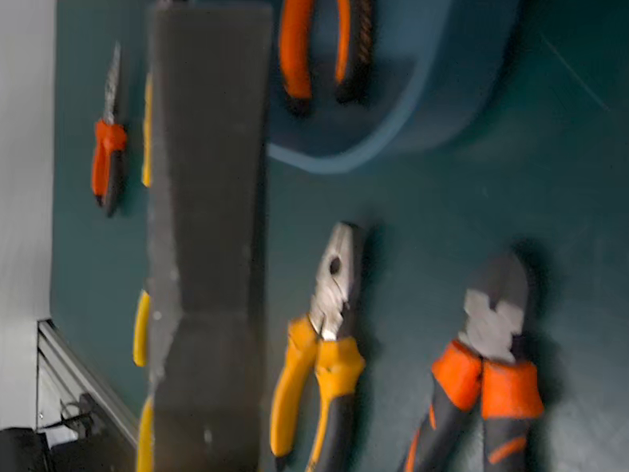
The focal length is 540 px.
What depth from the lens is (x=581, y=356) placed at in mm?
233

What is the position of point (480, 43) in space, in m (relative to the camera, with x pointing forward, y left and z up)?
(0.213, -0.055, 0.064)

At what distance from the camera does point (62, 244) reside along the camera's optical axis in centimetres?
64.9

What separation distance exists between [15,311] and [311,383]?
58.3cm

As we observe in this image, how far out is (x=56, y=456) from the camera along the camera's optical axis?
1.637 ft

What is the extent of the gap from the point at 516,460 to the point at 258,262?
0.674ft

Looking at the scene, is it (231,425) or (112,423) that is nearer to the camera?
(231,425)

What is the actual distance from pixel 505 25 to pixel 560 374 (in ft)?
0.413

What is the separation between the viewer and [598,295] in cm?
22.8

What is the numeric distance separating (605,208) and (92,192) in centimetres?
49.7

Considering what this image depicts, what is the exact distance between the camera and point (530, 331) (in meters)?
0.243

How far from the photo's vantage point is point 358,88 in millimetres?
290

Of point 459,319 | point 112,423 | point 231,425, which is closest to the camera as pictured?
point 231,425

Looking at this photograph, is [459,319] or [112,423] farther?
[112,423]

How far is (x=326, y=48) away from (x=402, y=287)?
0.432 ft

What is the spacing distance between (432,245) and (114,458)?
414 millimetres

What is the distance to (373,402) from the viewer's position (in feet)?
0.983

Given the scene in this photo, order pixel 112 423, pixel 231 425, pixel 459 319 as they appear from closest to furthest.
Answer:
1. pixel 231 425
2. pixel 459 319
3. pixel 112 423

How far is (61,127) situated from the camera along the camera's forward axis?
0.642m

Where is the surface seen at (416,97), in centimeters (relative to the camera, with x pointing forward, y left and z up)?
(19.8, -3.2, 4.4)

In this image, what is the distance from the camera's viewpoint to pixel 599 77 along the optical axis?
8.95 inches

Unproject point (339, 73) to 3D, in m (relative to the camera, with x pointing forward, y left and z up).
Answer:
(0.290, -0.009, 0.078)
